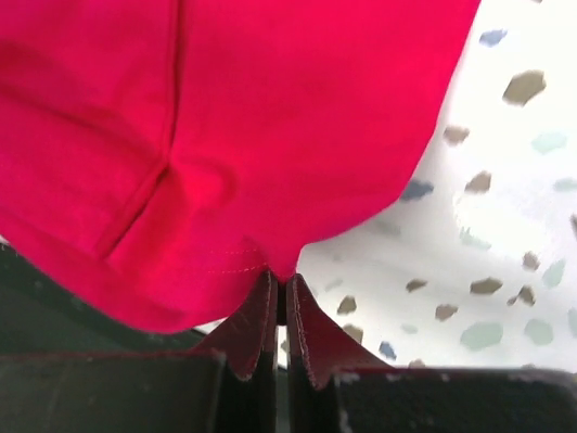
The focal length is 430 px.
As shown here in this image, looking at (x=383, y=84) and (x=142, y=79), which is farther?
(x=142, y=79)

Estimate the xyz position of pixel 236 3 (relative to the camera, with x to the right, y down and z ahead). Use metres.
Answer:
(-0.022, -0.089, 0.181)

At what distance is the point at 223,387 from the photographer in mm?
39

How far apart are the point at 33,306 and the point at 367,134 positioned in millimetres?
236

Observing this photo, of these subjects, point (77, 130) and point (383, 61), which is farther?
point (77, 130)

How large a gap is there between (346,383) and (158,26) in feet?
0.64

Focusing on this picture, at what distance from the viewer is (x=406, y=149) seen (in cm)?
18.4

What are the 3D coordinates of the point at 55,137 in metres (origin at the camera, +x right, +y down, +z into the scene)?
(-0.114, -0.039, 0.209)

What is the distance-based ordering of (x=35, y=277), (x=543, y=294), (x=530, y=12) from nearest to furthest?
(x=530, y=12) < (x=543, y=294) < (x=35, y=277)

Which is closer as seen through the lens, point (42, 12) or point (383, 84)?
point (383, 84)

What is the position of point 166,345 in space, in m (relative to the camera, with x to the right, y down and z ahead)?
(-0.074, 0.078, 0.256)

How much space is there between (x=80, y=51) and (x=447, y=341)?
9.02 inches

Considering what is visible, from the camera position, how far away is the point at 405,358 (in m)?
0.23

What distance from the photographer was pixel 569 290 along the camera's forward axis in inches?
7.64

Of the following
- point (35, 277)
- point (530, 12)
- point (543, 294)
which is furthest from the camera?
point (35, 277)

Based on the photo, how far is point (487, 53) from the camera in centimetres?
17.3

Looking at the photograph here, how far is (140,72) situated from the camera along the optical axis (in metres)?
0.20

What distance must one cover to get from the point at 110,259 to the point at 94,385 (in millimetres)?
198

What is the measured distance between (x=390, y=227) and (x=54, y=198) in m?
0.17

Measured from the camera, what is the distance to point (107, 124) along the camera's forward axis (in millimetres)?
208

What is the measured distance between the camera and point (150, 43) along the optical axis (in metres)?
0.20

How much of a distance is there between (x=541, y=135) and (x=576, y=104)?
0.02 m

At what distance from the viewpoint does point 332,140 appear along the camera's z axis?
0.19m
